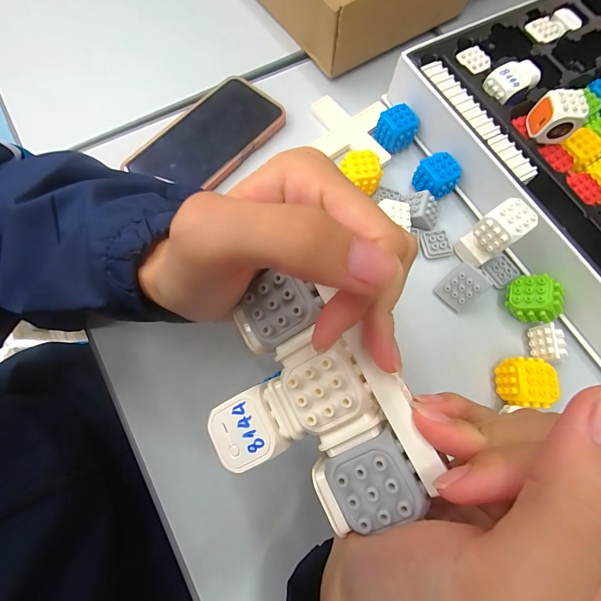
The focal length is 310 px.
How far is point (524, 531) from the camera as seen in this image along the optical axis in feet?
0.250

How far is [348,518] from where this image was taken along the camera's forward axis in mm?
121

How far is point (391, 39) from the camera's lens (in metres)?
0.353

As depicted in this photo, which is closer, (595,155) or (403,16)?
(595,155)

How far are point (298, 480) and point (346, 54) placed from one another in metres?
0.418

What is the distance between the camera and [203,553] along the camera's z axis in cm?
23.2

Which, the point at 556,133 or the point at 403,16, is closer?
the point at 556,133

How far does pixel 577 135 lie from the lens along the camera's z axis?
0.293m

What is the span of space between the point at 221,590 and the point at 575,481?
0.826 feet

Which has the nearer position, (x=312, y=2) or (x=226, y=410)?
(x=226, y=410)

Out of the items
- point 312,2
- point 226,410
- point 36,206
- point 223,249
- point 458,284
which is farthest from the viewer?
point 312,2

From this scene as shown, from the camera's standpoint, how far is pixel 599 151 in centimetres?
29.4

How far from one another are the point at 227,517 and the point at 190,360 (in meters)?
0.125

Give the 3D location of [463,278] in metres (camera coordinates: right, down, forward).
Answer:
(0.141, -0.019, 0.272)

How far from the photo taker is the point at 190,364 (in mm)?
268

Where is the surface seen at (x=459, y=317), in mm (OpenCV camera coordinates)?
(145, 16, 287)

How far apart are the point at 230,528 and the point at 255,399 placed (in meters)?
0.170

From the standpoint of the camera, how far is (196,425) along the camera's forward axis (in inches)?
9.91

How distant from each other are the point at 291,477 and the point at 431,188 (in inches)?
11.17

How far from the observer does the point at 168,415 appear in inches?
9.86

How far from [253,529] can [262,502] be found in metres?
0.019

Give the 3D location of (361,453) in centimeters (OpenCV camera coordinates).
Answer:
(2.3, 5.8, 11.9)

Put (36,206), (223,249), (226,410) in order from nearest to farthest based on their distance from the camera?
(223,249) < (226,410) < (36,206)
